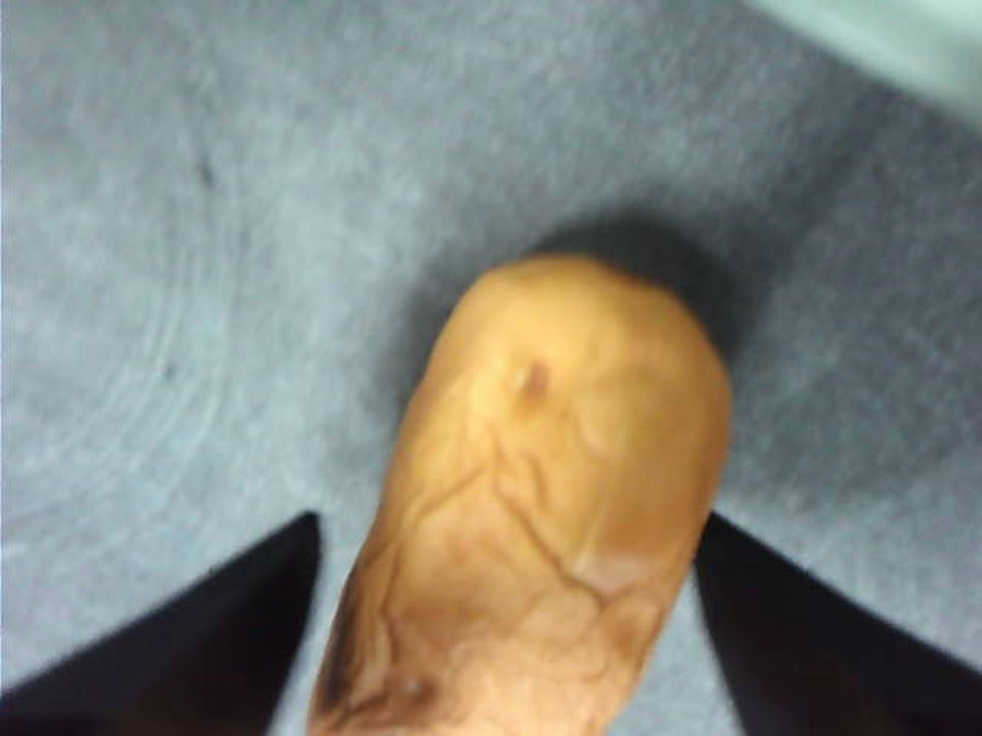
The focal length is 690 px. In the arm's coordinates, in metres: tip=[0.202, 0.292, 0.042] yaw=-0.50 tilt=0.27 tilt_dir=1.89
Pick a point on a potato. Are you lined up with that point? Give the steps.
Potato: at (537, 537)
Going straight down, the gripper lands at: (508, 531)
Error right in the image ~ 0.009 m
Error up in the image ~ 0.011 m
Image right, in the arm's axes = (cos(yaw), sin(yaw)) = (cos(-0.50), sin(-0.50)) = (0.878, -0.479)
Image up, in the arm's axes = (-sin(yaw), cos(yaw)) = (0.479, 0.878)
Move = error right * image right + error up * image up = 0.009 * (0.878, -0.479) + 0.011 * (0.479, 0.878) = (0.013, 0.005) m
New position = tip + move = (0.202, 0.292) + (0.013, 0.005) = (0.215, 0.297) m
Distance to move = sqrt(0.013**2 + 0.005**2) = 0.014 m
Lined up (within 0.02 m)? 0.014 < 0.02, so yes
